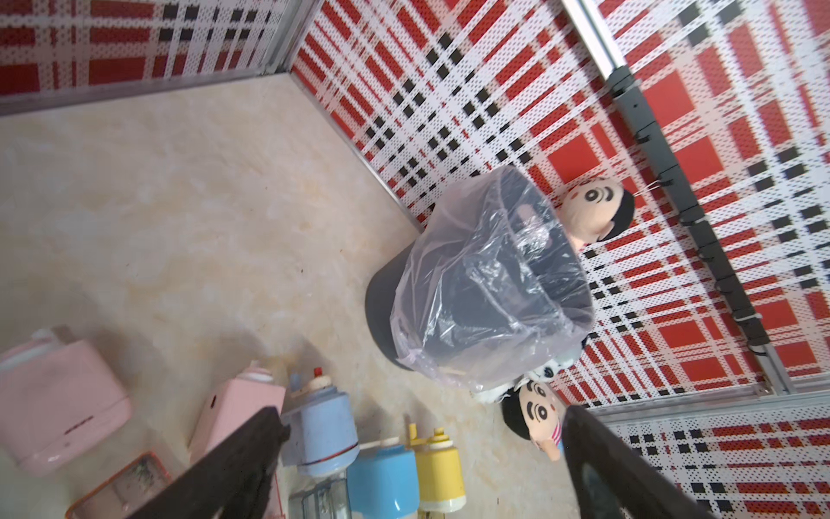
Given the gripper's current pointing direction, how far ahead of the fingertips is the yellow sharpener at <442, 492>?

Still 14.1 cm.

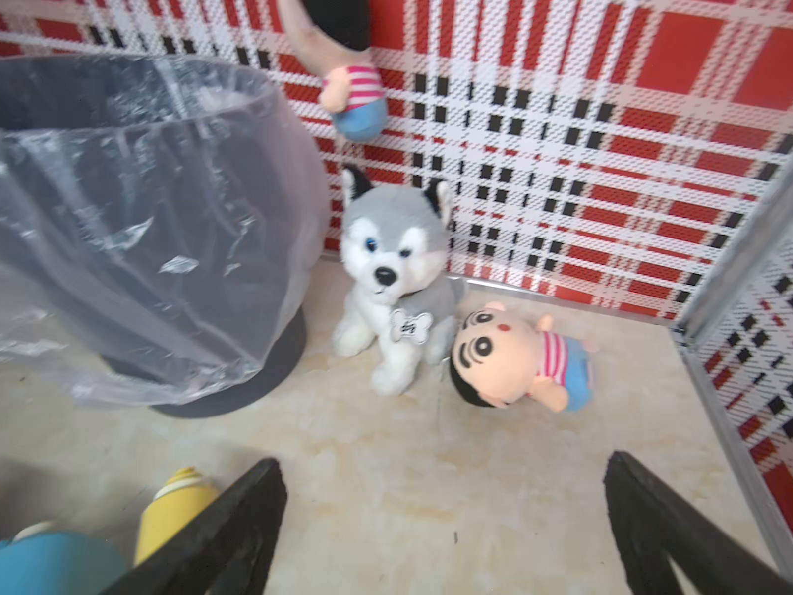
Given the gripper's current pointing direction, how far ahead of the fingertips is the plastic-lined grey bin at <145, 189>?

Still 13.5 cm.

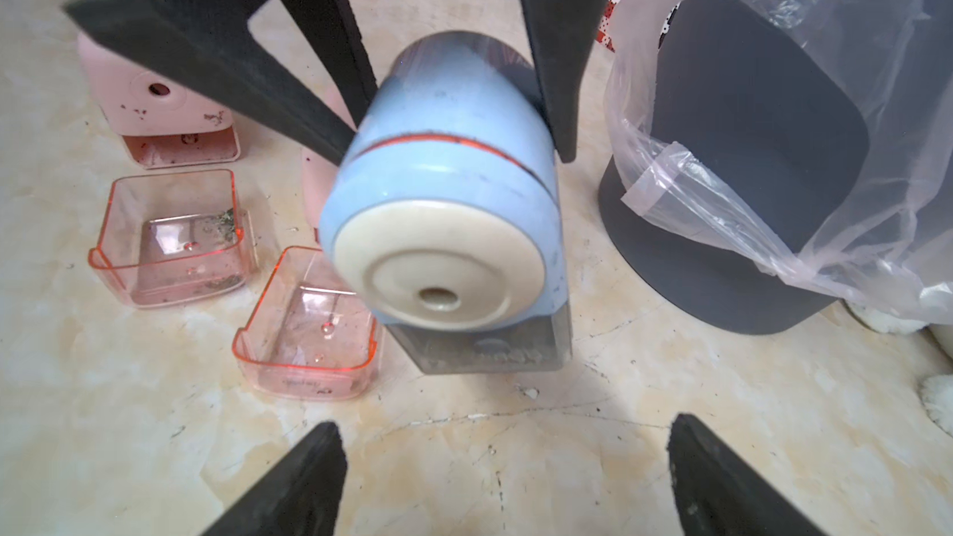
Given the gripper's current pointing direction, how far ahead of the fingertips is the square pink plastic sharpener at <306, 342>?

Still 9.0 cm.

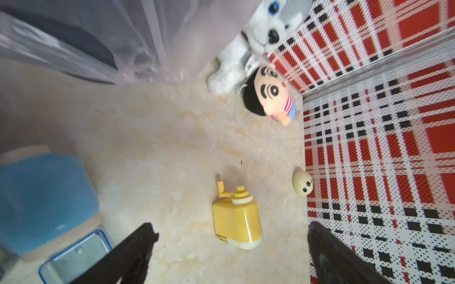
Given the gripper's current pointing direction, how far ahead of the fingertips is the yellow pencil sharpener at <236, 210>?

Still 11.7 cm.

